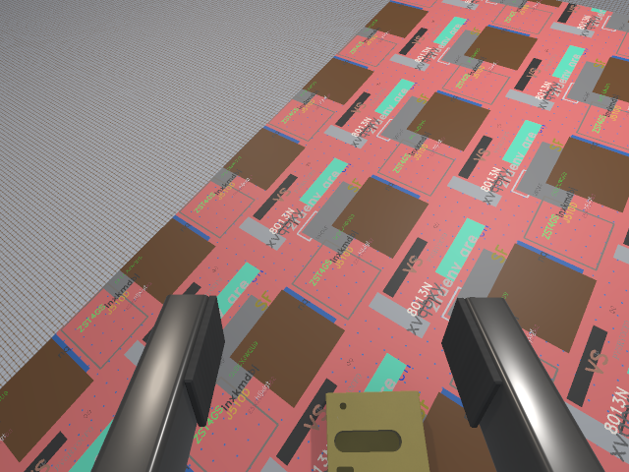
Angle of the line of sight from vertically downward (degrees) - 31 degrees
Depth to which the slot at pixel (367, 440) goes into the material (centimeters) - 1.8cm
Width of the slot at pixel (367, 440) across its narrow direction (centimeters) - 1.3cm
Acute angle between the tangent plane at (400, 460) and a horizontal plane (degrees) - 0 degrees
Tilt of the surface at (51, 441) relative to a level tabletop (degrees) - 0 degrees
